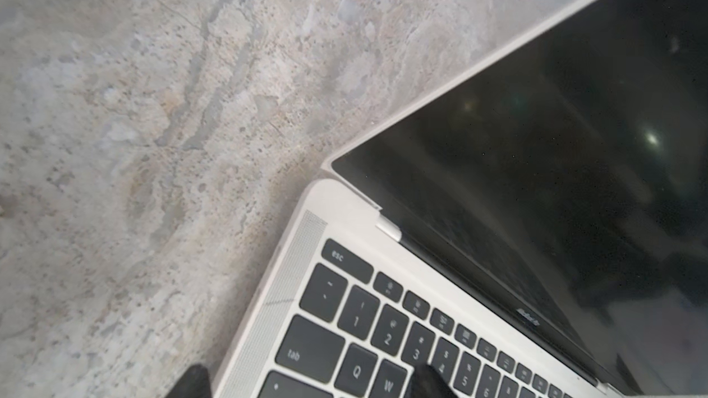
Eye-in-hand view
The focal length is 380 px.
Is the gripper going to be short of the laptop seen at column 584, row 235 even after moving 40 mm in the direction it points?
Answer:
yep
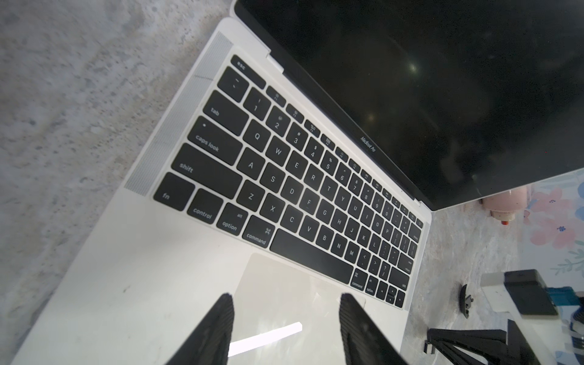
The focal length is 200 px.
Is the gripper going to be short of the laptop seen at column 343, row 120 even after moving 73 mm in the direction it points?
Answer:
yep
